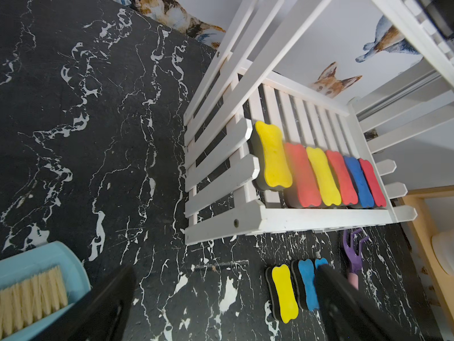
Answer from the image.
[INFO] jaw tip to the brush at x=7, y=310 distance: 21.8 cm
